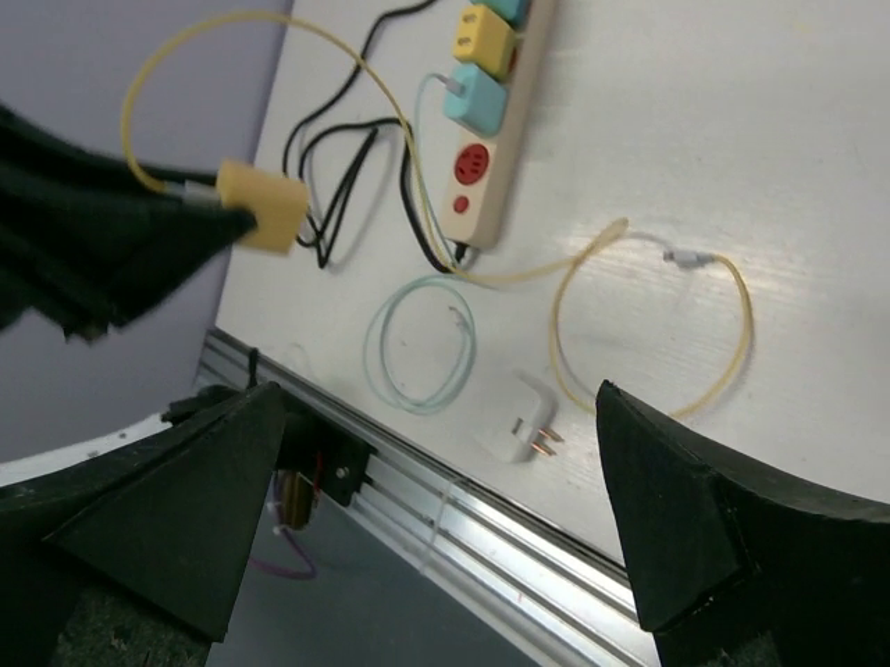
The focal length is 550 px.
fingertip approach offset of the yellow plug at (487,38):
14.3 in
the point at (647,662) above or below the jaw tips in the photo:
below
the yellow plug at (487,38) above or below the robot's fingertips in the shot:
above
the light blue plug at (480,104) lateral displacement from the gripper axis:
0.9 in to the right
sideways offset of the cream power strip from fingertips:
0.9 in to the right
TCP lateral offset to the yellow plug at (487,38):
1.0 in to the right
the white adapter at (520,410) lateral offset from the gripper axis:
2.1 in to the right
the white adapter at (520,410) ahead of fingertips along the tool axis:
5.7 in
